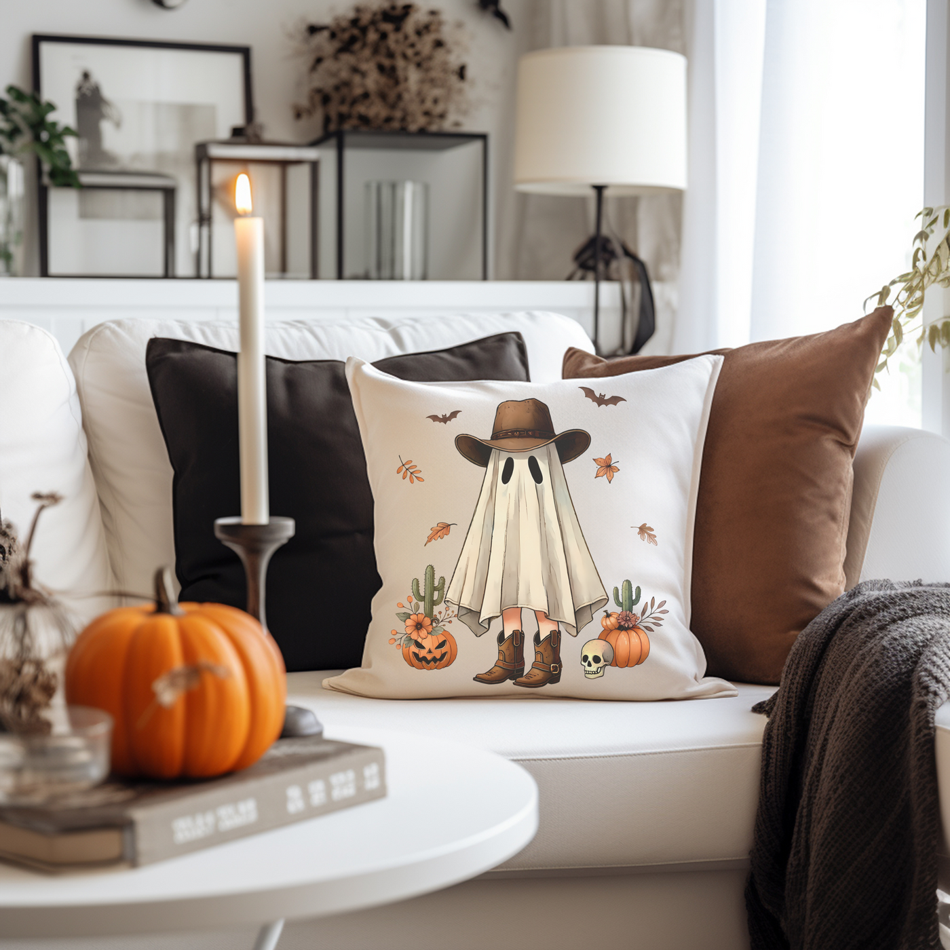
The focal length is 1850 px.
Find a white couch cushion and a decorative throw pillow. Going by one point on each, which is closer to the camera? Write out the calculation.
White couch cushion: pixel (138, 419), depth ≈ 253.2 cm
Decorative throw pillow: pixel (532, 536), depth ≈ 224.6 cm
Depths: 224.6 < 253.2
Answer: decorative throw pillow
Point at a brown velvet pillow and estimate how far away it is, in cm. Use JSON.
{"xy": [771, 486], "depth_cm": 236.7}
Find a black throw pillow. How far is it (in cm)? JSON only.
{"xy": [296, 481], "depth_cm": 238.9}
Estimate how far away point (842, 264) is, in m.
3.243
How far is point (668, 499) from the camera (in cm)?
231.1
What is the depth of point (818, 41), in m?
3.284
